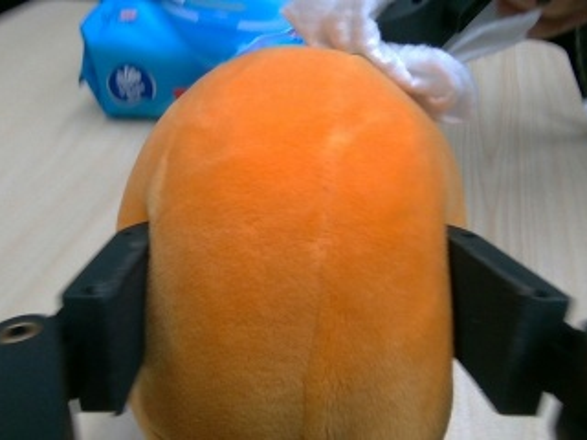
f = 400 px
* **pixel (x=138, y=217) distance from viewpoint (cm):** 9.1
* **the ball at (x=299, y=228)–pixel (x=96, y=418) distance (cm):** 13.8
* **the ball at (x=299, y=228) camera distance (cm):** 7.1
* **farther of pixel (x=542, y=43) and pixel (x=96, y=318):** pixel (x=542, y=43)
